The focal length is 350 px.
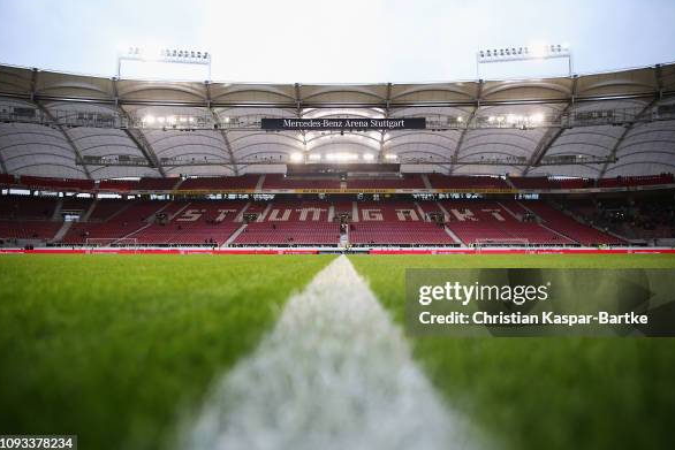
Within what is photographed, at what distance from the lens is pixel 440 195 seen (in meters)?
45.0

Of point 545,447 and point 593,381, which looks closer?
point 545,447

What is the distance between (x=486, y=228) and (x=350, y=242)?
14.7 meters

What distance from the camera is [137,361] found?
1173mm

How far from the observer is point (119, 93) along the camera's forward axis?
30.0 metres

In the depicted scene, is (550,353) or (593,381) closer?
(593,381)

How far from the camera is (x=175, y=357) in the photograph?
124cm

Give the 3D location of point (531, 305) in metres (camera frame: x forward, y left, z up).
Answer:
(2.09, -1.16, -0.48)

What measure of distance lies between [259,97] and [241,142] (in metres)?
8.73

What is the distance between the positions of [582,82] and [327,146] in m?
24.4

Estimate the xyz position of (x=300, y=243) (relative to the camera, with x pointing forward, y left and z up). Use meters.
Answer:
(34.18, 3.61, -1.78)

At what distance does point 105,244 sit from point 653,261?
41.4m

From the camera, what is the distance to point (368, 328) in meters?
1.92

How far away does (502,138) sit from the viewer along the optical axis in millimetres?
37315

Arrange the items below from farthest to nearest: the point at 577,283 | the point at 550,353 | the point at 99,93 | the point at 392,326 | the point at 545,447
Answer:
the point at 99,93, the point at 577,283, the point at 392,326, the point at 550,353, the point at 545,447

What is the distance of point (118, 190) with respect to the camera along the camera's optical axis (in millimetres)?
43416

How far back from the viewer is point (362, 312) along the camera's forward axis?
2435 mm

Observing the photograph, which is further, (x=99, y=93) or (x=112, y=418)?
(x=99, y=93)

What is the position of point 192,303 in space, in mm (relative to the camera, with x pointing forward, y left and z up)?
(2586, 1052, -570)

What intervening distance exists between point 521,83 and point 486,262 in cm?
2377

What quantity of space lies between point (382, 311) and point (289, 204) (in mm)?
42635

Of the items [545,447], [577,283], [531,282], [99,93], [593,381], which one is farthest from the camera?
[99,93]

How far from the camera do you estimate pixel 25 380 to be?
3.36 feet
